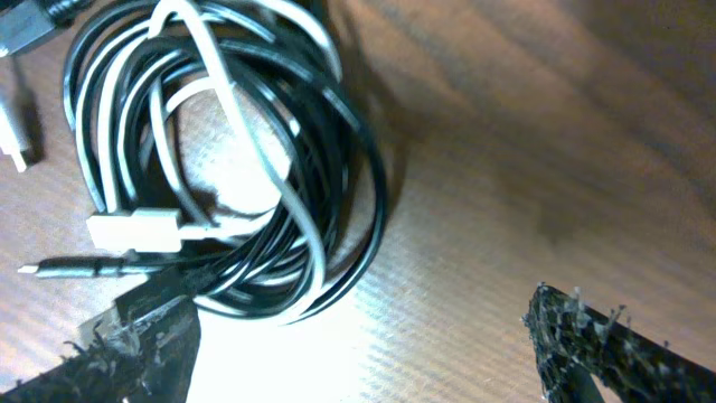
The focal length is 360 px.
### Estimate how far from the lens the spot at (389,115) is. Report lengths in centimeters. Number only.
11.3

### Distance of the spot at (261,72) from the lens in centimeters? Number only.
10.2

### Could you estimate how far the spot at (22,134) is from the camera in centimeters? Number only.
13.1

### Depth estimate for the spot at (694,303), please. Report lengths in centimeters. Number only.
11.5

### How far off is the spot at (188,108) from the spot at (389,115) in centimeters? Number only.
6.7

